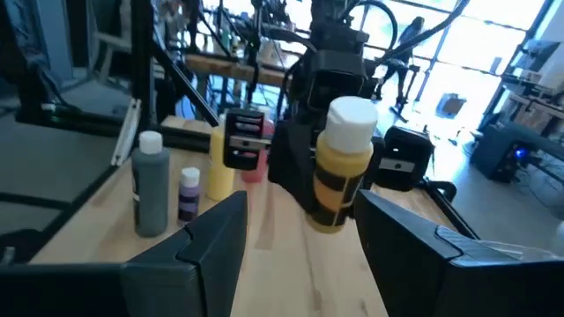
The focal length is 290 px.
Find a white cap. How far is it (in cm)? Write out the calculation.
Pixel: (353, 113)
Edges: (343, 152), (357, 97)
Span in pixels = √((357 - 343)² + (152 - 97)²) = 57 px
Physical span ≈ 3.2 cm
Distance = focal length · physical span / span in pixels = 290 · 3.2 / 57 = 16.3 cm
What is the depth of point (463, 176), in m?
2.856
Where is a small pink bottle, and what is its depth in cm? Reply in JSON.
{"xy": [251, 177], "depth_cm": 62.2}
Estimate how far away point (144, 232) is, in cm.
42.4
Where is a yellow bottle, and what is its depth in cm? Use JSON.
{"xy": [222, 174], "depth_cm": 52.7}
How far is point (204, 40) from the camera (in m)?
1.802
